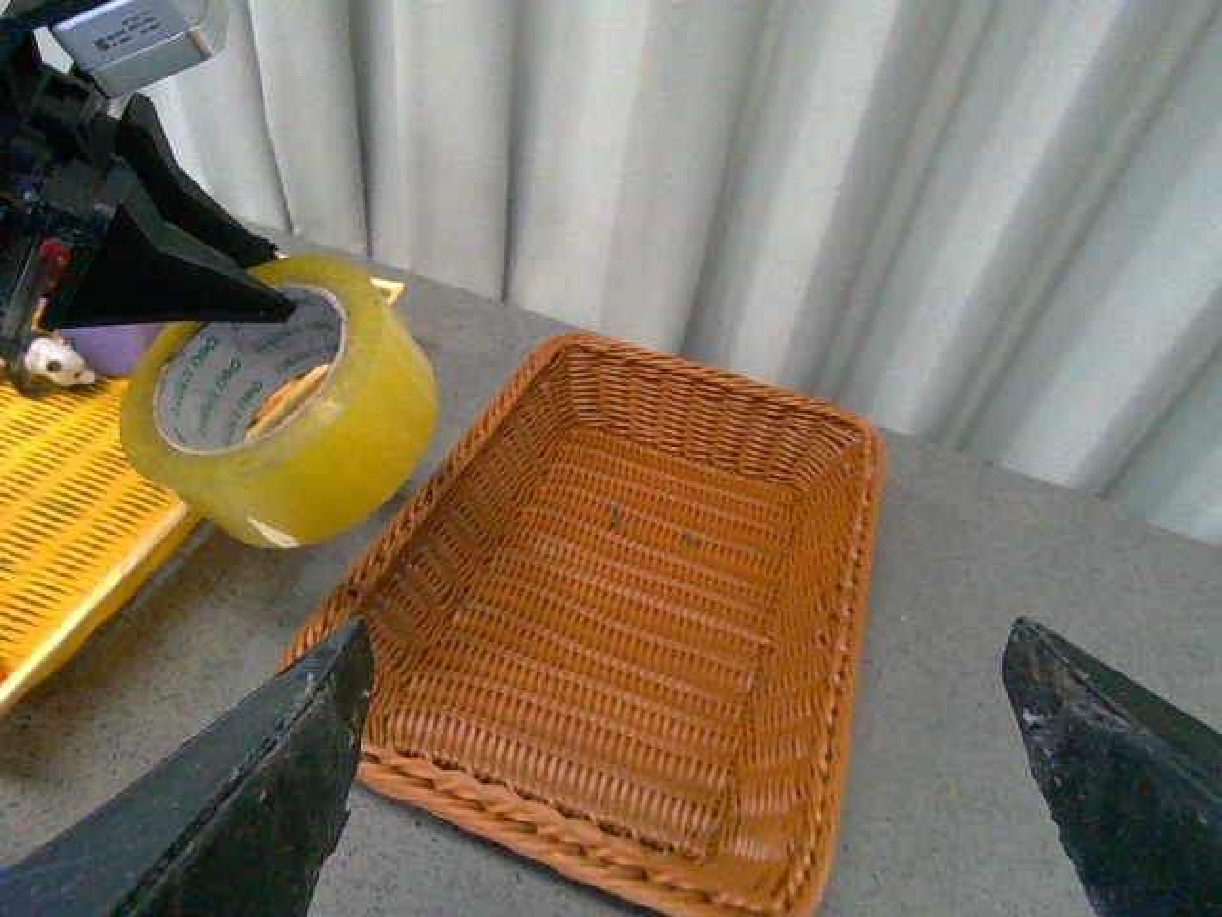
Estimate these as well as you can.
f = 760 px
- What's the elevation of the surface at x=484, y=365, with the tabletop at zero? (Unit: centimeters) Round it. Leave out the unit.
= 0
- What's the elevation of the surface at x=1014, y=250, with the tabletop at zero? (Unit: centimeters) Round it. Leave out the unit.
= 17
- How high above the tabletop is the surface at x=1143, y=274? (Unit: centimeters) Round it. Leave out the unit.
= 17
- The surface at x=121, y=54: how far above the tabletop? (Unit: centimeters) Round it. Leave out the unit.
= 28
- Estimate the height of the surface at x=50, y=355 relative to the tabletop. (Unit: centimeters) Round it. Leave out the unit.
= 4
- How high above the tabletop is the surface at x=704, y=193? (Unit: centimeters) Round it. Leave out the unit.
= 15
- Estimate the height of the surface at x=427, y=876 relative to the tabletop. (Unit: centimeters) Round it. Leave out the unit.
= 0
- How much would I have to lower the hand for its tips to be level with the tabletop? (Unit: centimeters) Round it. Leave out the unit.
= 28
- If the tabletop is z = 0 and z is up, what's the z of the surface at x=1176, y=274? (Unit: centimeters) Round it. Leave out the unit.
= 18
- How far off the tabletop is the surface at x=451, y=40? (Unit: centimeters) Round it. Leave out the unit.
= 22
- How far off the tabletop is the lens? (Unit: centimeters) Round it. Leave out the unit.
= 36
